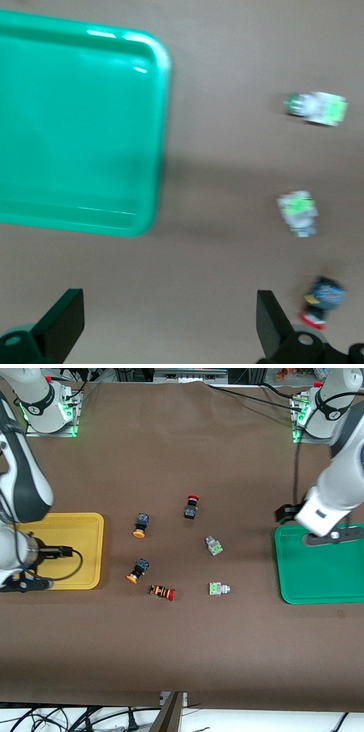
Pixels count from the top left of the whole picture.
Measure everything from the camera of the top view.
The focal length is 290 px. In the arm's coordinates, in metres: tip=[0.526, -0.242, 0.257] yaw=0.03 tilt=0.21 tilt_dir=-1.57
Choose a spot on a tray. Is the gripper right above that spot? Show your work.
Tray: pixel (44, 122)
Going straight down, the gripper lands at: (182, 174)
Error right in the picture: about -0.188 m
Error up in the picture: about 0.077 m
Picture right, in the arm's axes = (cos(yaw), sin(yaw)) = (cos(0.03), sin(0.03)) = (1.000, 0.030)
Picture up, in the arm's axes = (-sin(yaw), cos(yaw)) = (-0.030, 1.000)
Move = error right * picture right + error up * picture up = -0.188 * (1.000, 0.030) + 0.077 * (-0.030, 1.000) = (-0.190, 0.071) m
New position = tip + move = (0.526, -0.242) + (-0.190, 0.071) = (0.336, -0.171) m
Length of the move = sqrt((-0.190)^2 + 0.071^2) = 0.203 m
Lined up (within 0.02 m)? 0.203 >= 0.02, so no
